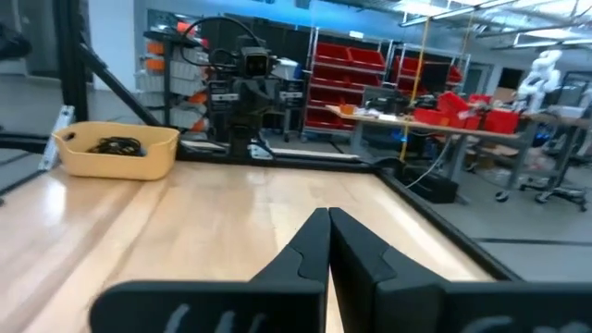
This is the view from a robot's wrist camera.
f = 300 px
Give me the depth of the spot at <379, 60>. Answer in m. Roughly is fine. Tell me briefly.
Roughly 4.2 m from the viewpoint.

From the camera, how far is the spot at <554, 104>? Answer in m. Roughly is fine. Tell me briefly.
About 2.9 m.

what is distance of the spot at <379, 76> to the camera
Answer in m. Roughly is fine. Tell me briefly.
It's roughly 4.3 m from the lens.

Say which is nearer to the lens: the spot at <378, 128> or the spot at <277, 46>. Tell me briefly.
The spot at <378, 128> is closer to the camera.

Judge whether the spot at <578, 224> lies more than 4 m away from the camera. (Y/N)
N

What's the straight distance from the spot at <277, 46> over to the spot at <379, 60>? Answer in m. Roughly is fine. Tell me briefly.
About 1.4 m, straight-line.

